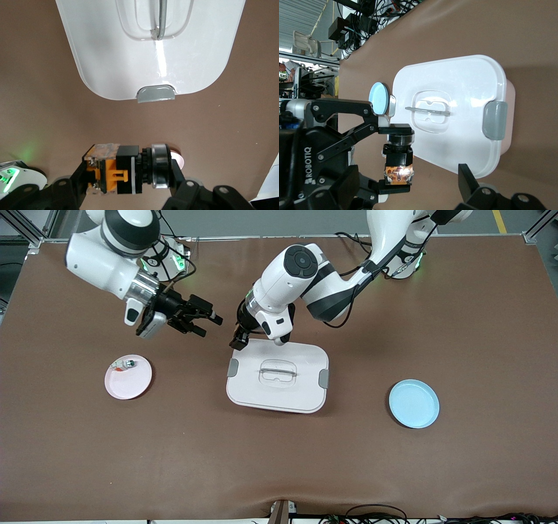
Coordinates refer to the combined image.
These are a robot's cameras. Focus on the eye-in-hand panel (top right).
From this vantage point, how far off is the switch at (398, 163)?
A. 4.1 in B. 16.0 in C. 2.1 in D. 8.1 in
D
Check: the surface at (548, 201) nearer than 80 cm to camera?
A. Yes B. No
A
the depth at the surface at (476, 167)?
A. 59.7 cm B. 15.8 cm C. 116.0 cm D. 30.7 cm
D
